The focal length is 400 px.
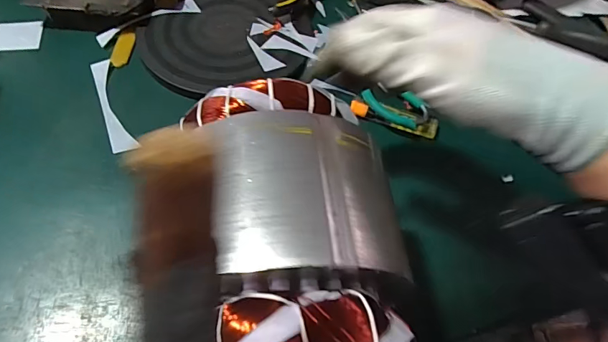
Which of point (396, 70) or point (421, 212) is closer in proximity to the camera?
point (396, 70)

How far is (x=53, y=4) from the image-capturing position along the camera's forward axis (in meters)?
0.42

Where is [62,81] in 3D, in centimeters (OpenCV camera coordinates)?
(-25.9, -9.6, 41.0)

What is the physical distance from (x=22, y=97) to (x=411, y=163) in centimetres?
40.2

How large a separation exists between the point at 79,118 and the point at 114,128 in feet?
0.12

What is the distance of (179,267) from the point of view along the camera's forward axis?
3.93 inches

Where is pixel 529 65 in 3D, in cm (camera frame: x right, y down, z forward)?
(10.8, -5.1, 20.9)

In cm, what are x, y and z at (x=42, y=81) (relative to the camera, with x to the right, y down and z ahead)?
(-28.0, -9.6, 40.8)

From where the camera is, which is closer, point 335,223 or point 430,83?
point 335,223

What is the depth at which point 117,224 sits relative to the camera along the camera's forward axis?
340 millimetres

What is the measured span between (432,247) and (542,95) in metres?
0.18

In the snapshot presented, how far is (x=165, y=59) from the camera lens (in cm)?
42.9

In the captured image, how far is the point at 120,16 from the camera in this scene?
1.432ft

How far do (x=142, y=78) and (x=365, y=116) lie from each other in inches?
9.49

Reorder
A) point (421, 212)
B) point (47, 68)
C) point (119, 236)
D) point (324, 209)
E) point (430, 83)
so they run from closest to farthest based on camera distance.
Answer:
1. point (324, 209)
2. point (430, 83)
3. point (119, 236)
4. point (421, 212)
5. point (47, 68)

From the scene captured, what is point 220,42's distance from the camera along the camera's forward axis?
1.473ft

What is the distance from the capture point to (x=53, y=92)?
40.1cm

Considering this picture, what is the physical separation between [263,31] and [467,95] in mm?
302

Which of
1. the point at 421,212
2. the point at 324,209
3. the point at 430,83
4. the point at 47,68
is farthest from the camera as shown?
the point at 47,68

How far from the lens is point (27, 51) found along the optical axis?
42.9cm

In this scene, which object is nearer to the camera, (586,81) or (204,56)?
(586,81)

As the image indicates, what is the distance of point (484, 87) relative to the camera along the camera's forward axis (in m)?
0.21

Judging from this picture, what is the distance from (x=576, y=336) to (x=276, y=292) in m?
1.22
